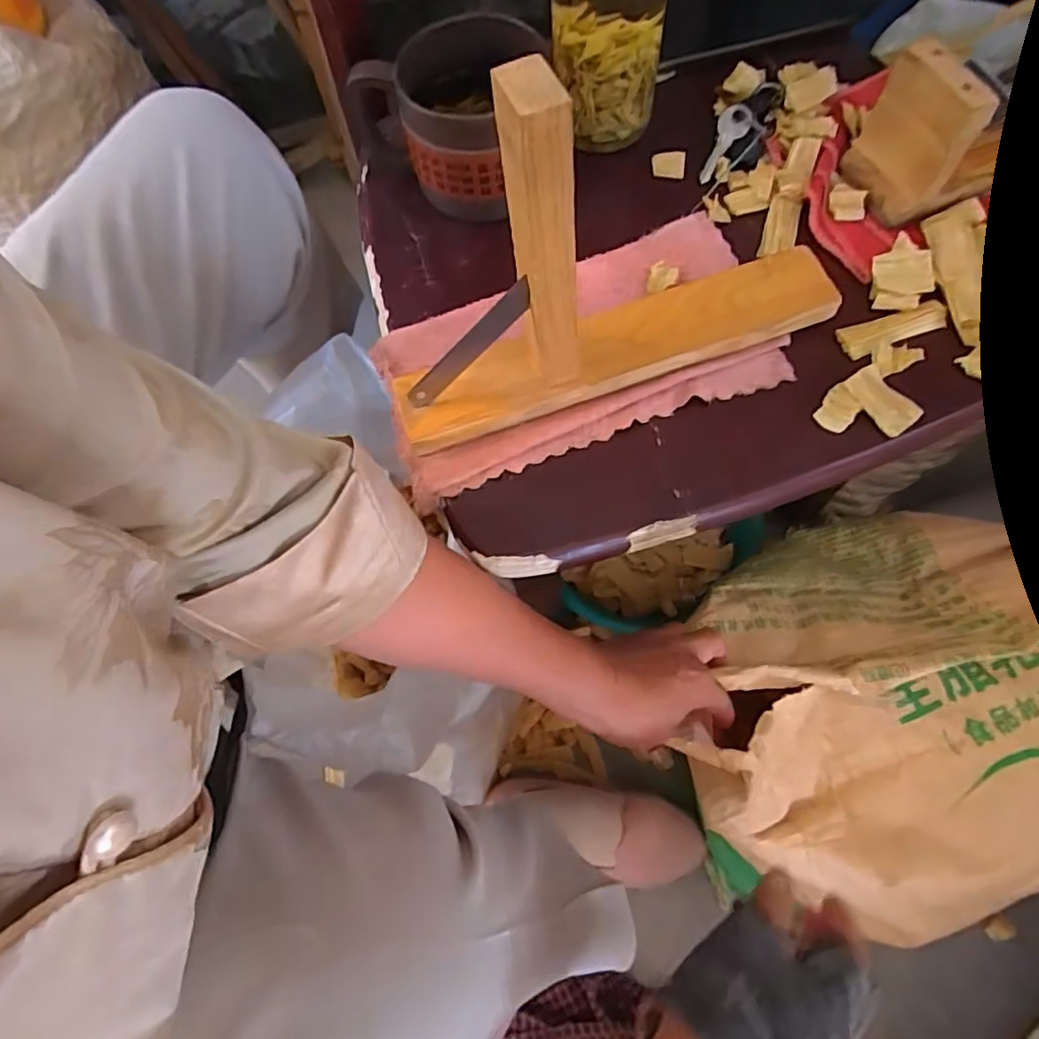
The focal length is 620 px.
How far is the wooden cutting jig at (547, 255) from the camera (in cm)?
30.2
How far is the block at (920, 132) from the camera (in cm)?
37.3
